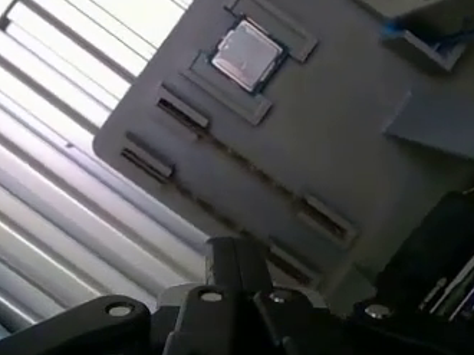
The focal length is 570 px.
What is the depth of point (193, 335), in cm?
9.6
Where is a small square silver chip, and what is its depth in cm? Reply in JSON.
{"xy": [247, 55], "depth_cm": 33.7}
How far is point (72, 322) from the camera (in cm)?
10.4
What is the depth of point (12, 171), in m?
0.358
